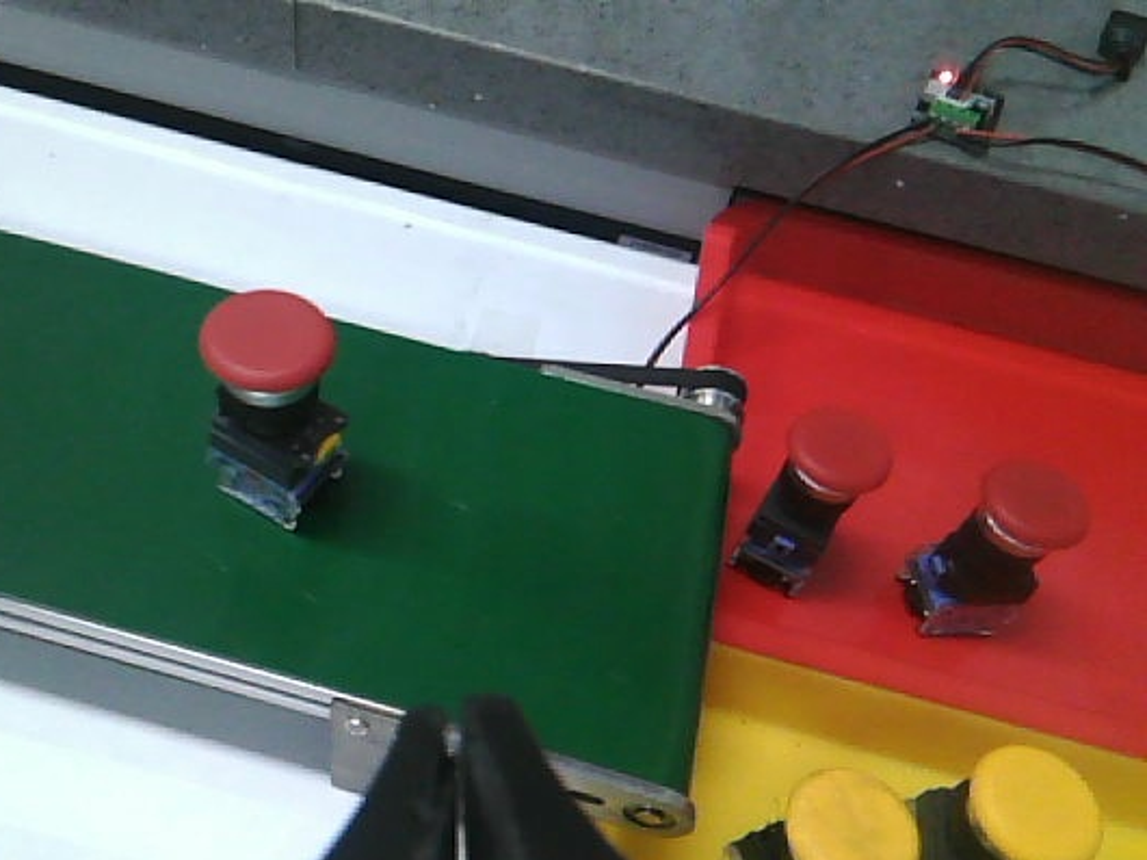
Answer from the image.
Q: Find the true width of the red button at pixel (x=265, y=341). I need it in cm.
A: roughly 3.8 cm
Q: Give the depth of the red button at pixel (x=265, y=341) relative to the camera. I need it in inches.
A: roughly 11.8 in
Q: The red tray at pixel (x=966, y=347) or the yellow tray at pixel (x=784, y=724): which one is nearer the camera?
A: the yellow tray
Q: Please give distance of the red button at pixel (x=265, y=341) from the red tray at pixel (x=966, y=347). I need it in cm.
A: roughly 38.3 cm
